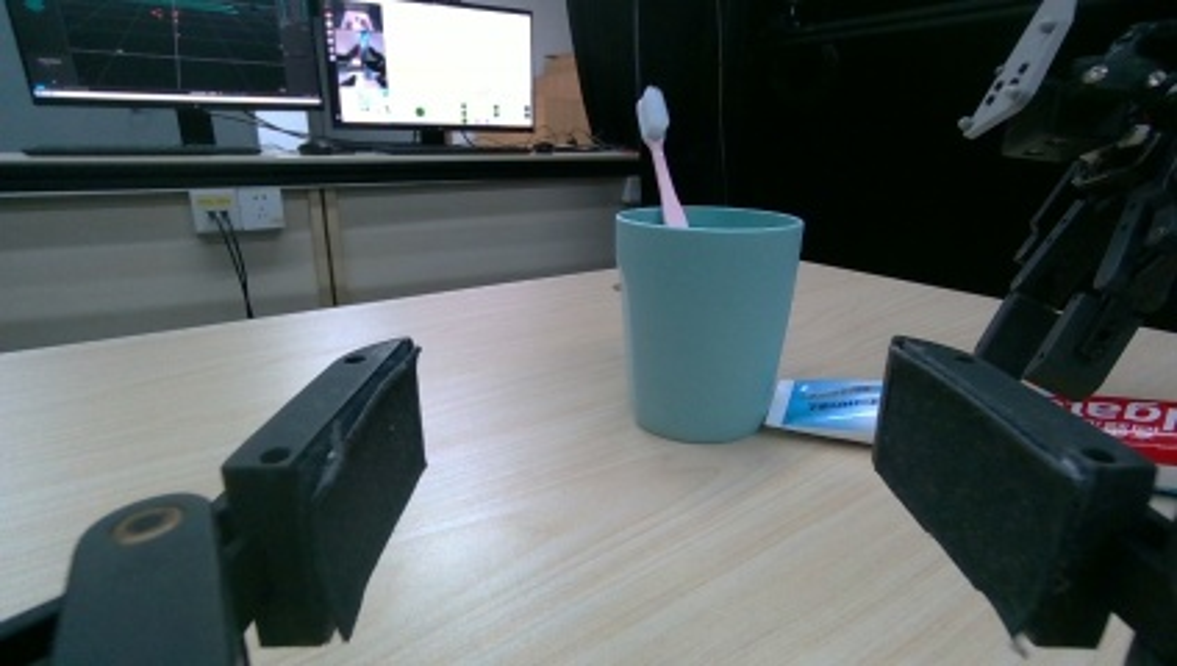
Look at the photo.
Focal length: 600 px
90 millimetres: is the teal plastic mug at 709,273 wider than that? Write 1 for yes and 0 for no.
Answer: 0
